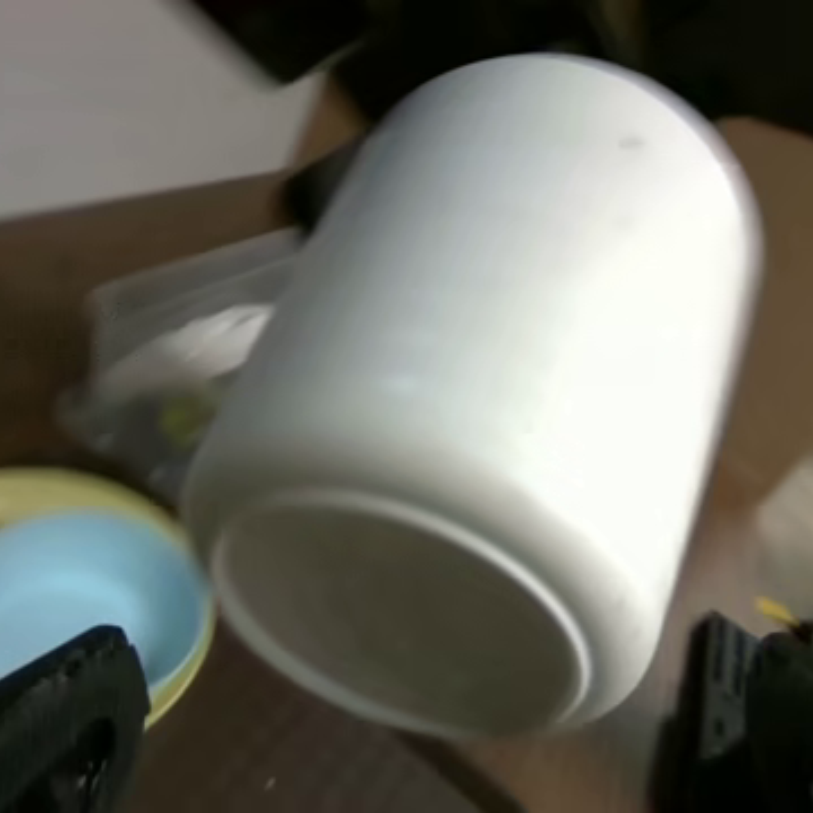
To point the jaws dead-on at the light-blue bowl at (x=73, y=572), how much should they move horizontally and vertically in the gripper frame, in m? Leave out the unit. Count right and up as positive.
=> [-0.212, -0.196]
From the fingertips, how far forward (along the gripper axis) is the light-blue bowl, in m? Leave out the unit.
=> 0.262
